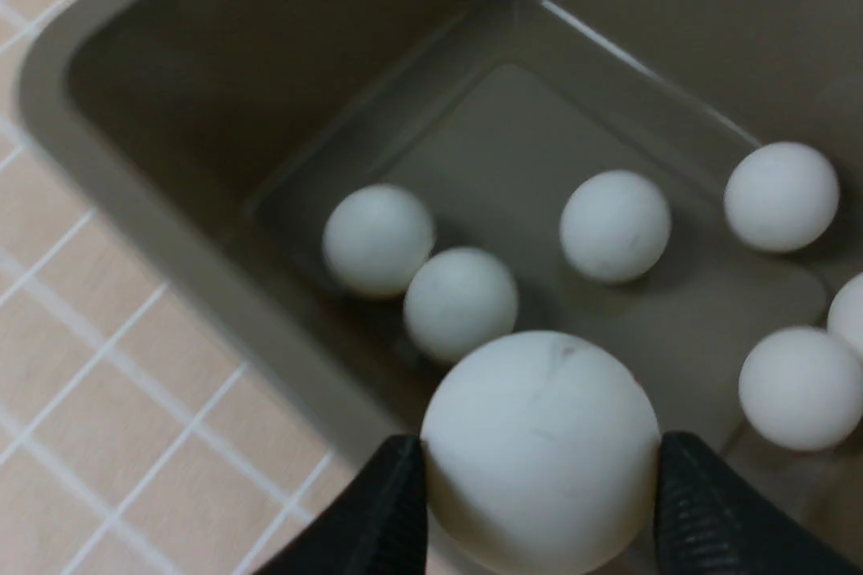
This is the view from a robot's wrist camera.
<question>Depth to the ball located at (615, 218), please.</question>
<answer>about 10.1 inches</answer>
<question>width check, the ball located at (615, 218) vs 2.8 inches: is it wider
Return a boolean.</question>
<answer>false</answer>
